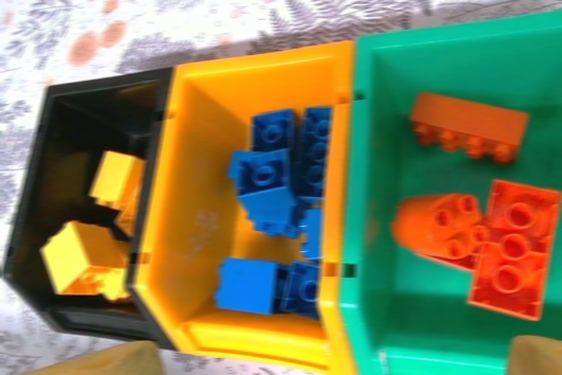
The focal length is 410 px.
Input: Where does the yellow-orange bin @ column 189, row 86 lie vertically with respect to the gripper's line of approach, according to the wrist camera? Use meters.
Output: It's 0.027 m up.
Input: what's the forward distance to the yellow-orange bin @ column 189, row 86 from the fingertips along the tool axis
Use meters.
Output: Looks like 0.197 m.
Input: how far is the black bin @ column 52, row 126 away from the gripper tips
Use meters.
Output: My estimate: 0.305 m.
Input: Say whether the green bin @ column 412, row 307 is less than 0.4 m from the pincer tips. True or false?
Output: True
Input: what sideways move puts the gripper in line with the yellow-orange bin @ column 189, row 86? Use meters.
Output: 0.088 m to the left or so.
